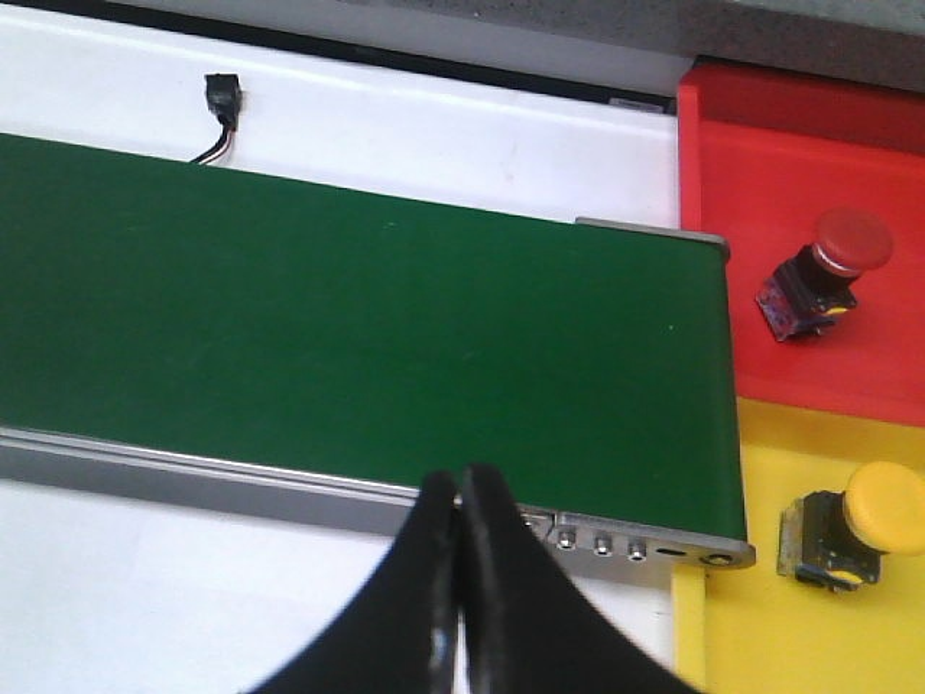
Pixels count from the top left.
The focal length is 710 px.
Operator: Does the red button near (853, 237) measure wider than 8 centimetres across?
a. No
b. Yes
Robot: a
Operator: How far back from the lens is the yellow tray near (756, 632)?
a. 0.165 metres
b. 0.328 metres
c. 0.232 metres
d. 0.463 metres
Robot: b
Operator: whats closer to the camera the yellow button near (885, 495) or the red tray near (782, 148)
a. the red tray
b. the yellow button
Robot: b
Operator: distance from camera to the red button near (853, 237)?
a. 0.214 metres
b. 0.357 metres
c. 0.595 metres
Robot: b
